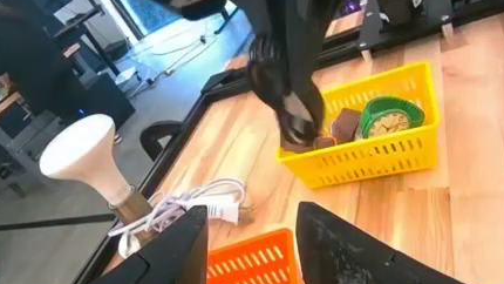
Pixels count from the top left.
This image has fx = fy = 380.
Which direction, left or right, aligns the end effector with the yellow basket at pixel (359, 157)?
Right.
What's the approach-axis offset to the yellow basket at pixel (359, 157) from the fingertips? Round it.
24 cm.
